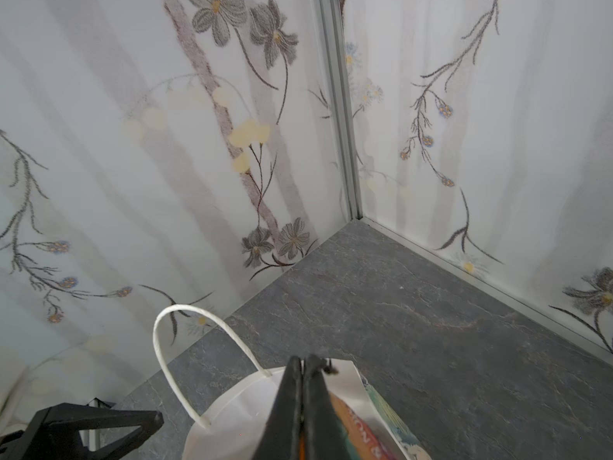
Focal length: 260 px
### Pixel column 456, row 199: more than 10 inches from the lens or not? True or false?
true

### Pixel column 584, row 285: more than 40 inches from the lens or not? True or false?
false

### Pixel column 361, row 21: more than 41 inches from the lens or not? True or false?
false

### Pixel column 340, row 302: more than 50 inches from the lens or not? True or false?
false

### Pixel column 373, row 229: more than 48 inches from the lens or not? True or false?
false

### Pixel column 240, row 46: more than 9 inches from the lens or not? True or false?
true

